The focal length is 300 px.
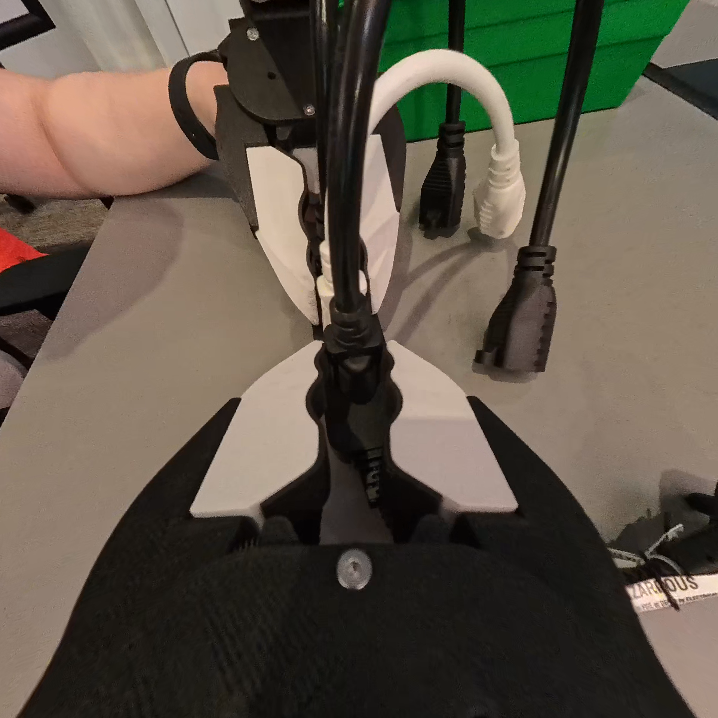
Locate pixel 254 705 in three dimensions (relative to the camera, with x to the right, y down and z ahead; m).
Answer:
(-0.013, 0.043, 0.038)

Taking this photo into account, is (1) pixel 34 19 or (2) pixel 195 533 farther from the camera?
(1) pixel 34 19

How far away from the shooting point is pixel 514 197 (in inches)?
7.07

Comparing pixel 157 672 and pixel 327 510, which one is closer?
pixel 157 672

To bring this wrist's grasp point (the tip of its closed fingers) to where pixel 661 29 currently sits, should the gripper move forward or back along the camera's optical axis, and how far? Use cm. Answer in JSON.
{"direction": "forward", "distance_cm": 10.1}

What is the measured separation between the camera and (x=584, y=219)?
0.228m

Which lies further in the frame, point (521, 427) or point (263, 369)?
point (263, 369)

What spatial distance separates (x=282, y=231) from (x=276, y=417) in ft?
0.350

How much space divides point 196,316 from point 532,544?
0.232 m

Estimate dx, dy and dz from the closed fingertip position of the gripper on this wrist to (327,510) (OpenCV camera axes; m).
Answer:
(-0.014, 0.080, 0.001)

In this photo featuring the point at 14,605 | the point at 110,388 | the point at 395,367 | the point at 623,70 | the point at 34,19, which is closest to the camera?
the point at 395,367

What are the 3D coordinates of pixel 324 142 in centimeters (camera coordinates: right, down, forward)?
(-1.2, -7.6, 10.5)

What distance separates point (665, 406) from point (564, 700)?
6.95 inches

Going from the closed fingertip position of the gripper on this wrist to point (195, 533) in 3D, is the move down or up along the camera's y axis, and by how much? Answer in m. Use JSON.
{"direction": "down", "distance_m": 0.040}

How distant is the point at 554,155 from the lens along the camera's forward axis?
0.429 ft

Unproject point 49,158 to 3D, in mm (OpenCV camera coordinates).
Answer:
(-279, -181, 272)

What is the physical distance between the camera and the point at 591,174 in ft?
0.830

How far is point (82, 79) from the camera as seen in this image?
0.247 metres

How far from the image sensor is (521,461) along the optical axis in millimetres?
74

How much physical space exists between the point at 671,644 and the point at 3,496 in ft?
1.045

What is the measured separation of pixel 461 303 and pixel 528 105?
242 millimetres

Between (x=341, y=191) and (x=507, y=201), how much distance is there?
0.148m

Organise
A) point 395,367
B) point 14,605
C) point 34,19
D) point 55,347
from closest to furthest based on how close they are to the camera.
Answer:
point 395,367, point 14,605, point 55,347, point 34,19

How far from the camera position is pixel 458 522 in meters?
0.063

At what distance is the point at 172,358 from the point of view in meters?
0.203

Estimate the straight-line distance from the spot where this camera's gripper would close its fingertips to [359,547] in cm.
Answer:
10.0

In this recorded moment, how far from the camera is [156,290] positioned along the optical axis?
0.238 metres
